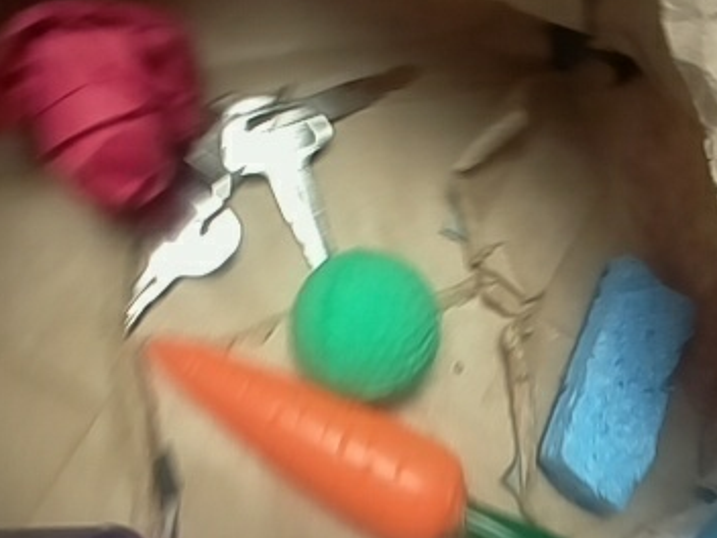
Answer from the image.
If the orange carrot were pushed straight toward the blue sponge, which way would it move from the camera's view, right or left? right
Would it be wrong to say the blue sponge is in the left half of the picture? yes
